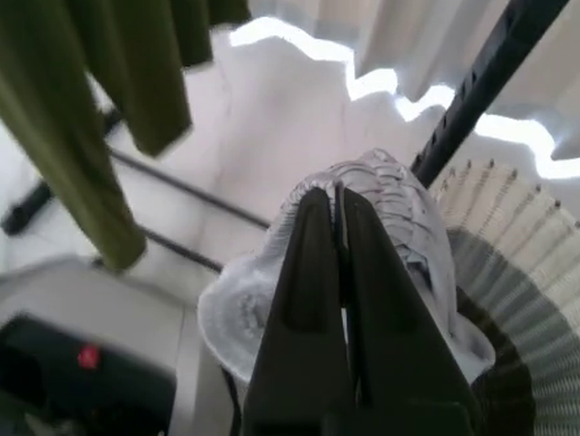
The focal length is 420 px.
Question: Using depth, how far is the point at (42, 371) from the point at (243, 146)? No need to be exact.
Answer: approx. 70 cm

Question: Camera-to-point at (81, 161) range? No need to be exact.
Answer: approx. 47 cm

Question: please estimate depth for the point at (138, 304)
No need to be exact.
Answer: approx. 66 cm

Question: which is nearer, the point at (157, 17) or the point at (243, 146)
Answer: the point at (157, 17)

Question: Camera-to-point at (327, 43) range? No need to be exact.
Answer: approx. 129 cm

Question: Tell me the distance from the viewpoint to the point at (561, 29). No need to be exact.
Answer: approx. 96 cm

